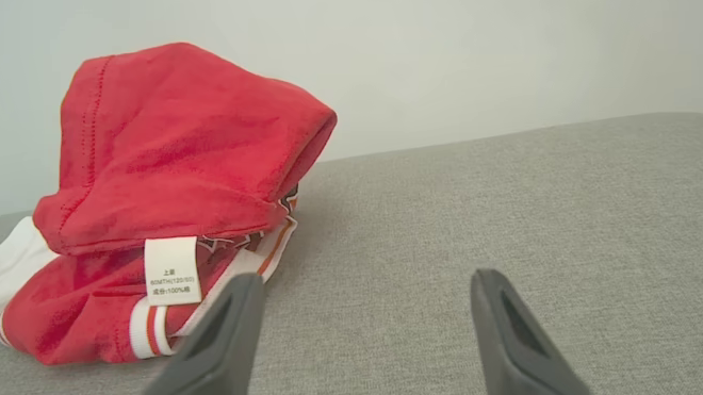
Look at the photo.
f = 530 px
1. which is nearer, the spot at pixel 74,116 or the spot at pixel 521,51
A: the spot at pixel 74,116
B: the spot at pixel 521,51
A
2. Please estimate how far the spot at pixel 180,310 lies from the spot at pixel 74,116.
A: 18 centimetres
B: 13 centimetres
B
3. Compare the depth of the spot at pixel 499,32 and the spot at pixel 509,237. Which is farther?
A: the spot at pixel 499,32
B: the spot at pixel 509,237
A
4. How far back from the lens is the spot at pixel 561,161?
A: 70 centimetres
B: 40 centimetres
B
